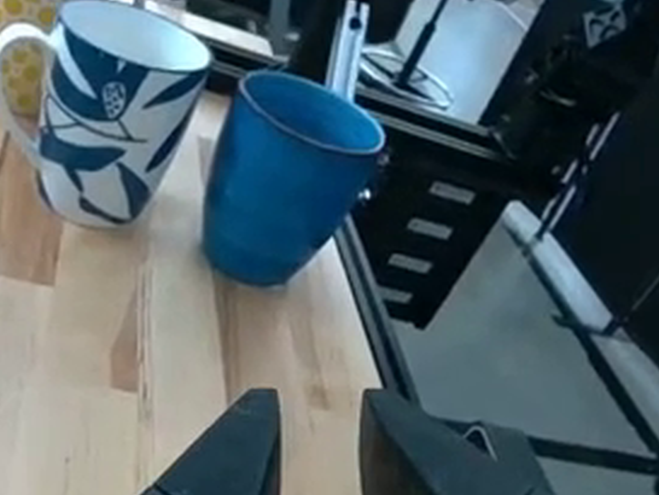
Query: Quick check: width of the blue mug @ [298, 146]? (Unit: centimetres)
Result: approx. 8.0 centimetres
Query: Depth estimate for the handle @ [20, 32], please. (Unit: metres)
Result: approx. 0.391 metres
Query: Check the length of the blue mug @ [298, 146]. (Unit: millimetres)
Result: approx. 123 millimetres
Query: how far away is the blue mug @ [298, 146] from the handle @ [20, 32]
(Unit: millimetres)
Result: approx. 150 millimetres
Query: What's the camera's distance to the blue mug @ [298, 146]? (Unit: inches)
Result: approx. 15.7 inches
